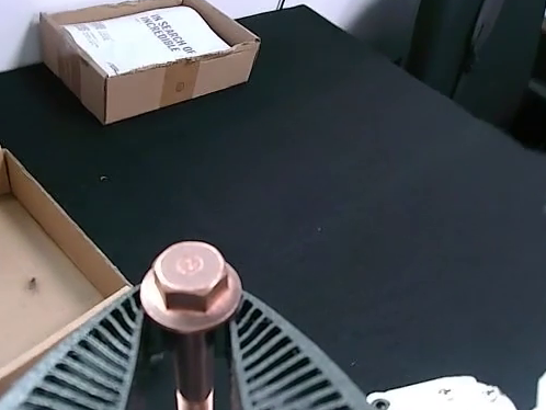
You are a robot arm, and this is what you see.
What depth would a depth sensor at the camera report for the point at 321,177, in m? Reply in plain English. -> The estimated depth of the point at 321,177 from the camera is 0.602 m.
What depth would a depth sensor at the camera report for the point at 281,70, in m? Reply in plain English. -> The estimated depth of the point at 281,70 from the camera is 0.782 m.
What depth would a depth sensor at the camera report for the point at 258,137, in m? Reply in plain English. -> The estimated depth of the point at 258,137 from the camera is 0.636 m.
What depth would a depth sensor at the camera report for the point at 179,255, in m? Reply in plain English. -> The estimated depth of the point at 179,255 from the camera is 0.117 m.
